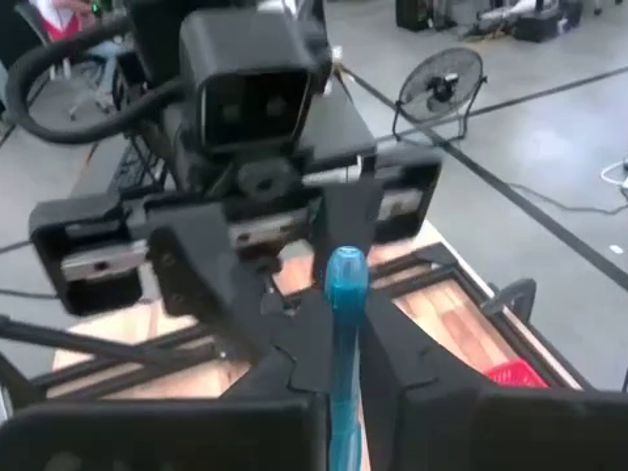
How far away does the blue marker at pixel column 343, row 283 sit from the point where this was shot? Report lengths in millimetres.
98 millimetres
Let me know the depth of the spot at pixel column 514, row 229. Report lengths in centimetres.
208.6 centimetres
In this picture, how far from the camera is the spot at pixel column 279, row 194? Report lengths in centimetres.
19.1 centimetres
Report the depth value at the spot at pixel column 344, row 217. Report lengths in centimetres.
17.8 centimetres
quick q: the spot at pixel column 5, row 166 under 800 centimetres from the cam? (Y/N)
Y
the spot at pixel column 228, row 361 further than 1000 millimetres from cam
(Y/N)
N
